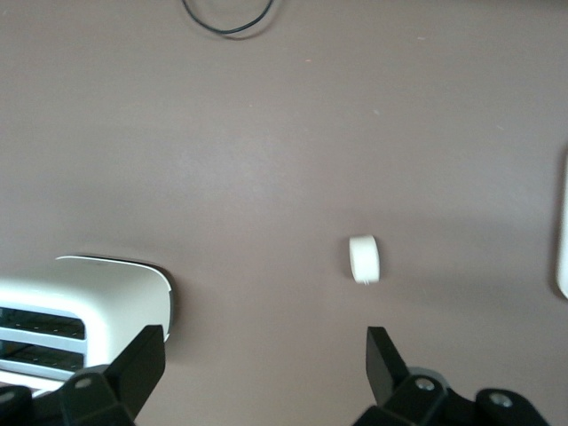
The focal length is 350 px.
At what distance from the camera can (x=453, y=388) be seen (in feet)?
1.607

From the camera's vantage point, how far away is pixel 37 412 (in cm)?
9.9

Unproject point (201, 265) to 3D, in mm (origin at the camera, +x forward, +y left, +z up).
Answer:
(539, 133, -77)

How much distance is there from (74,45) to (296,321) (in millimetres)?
564

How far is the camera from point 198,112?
52.3 cm

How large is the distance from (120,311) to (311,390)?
304 millimetres

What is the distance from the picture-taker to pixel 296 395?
1.733 feet

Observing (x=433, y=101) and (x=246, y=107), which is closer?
(x=433, y=101)

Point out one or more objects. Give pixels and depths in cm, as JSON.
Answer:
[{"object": "cream toaster", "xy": [81, 303], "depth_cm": 39.8}]

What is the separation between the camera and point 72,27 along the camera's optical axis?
0.547 m

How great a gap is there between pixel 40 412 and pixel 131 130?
1.687 feet

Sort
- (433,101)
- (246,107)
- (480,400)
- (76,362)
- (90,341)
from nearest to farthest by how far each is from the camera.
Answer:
(480,400) < (90,341) < (76,362) < (433,101) < (246,107)

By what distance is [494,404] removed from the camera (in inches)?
3.70

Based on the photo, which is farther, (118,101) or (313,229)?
(118,101)

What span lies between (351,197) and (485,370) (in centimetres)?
30.9

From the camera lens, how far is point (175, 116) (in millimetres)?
529

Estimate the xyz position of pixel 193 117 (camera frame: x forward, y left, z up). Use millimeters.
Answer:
(525, 142, 152)

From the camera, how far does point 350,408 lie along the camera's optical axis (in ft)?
1.694
